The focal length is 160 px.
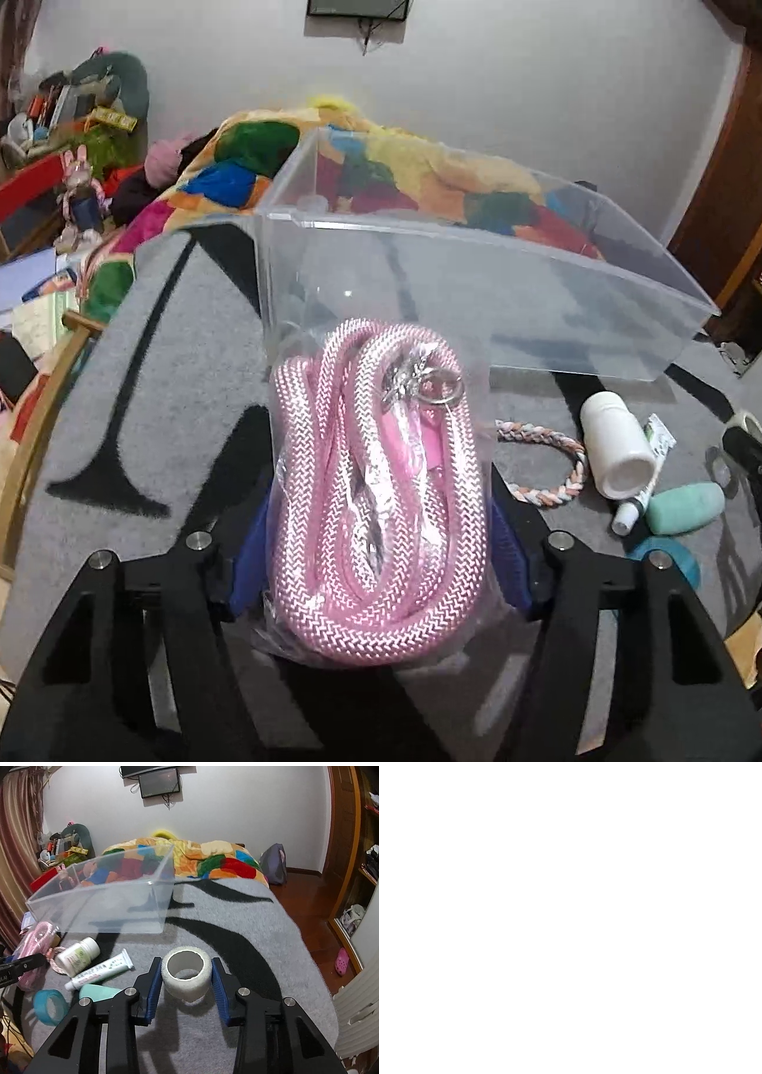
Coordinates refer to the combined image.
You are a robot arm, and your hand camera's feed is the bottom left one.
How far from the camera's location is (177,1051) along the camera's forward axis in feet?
0.28

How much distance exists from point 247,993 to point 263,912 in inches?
6.04

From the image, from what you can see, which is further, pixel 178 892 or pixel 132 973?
pixel 178 892

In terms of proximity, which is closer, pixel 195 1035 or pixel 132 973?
pixel 195 1035

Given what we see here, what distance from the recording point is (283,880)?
1.43 metres

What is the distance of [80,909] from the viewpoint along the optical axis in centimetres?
16.7

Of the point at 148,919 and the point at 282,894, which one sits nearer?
the point at 148,919

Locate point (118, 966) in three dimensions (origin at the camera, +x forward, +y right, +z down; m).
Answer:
(0.141, -0.071, 0.047)

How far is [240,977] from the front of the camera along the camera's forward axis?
0.13 m

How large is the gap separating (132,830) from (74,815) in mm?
855

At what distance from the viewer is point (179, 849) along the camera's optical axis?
79.4cm

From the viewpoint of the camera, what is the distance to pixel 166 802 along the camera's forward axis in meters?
1.25

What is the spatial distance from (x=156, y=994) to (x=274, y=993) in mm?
105

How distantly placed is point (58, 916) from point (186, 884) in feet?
0.76

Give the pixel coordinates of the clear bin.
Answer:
[100, 905]

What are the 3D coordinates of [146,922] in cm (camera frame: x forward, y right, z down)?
(17.8, -5.0, 0.3)

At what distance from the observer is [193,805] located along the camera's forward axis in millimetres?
1281

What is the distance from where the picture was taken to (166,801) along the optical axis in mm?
1253
